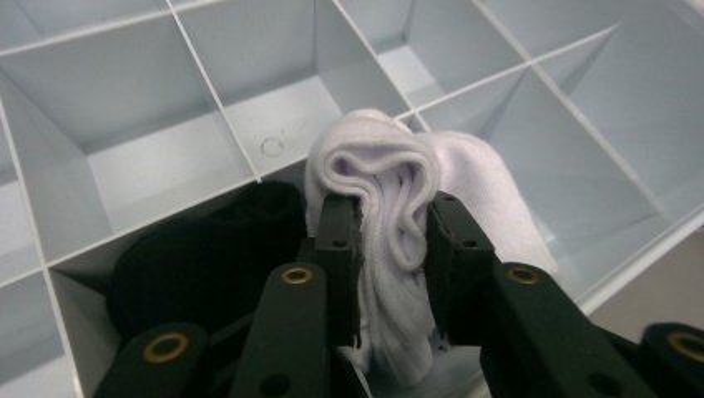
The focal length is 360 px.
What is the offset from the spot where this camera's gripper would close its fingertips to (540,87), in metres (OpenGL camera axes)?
(0.069, 0.054, -0.038)

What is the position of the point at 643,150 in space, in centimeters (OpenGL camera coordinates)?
(14.4, 2.4, -17.6)

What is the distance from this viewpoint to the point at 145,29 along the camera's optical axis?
0.136 meters

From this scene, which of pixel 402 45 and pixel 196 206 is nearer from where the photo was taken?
pixel 196 206

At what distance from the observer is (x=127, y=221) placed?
15.5cm

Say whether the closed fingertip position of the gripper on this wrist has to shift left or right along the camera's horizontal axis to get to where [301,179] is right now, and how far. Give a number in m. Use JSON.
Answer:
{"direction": "left", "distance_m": 0.027}

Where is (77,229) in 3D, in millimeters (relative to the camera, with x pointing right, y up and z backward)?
(-93, -11, -121)

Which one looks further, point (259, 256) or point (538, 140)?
point (538, 140)

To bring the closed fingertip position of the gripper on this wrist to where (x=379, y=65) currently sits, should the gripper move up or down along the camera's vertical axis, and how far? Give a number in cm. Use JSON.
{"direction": "up", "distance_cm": 5.8}

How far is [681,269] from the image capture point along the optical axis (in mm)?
183

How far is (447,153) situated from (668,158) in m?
0.131

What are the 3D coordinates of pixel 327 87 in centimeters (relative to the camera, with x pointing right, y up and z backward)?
(-1.3, 6.0, -19.5)

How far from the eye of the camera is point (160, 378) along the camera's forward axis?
0.165 feet

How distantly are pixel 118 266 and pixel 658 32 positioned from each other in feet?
0.744

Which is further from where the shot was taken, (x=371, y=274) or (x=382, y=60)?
(x=382, y=60)

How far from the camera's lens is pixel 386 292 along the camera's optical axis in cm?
9.0

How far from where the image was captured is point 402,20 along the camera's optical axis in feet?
0.676

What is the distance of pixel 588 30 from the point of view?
0.593 ft

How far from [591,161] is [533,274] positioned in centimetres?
10.2

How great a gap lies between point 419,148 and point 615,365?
0.058 metres

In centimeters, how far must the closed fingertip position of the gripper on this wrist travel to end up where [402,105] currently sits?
4.9

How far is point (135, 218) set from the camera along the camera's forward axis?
156 millimetres

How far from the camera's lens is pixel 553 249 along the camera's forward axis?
0.171 meters

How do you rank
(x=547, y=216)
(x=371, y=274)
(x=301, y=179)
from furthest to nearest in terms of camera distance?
(x=547, y=216) → (x=301, y=179) → (x=371, y=274)

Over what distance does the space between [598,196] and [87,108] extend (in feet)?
0.710

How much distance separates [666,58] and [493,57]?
74mm

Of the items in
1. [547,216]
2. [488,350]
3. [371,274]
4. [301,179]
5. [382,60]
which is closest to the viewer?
[488,350]
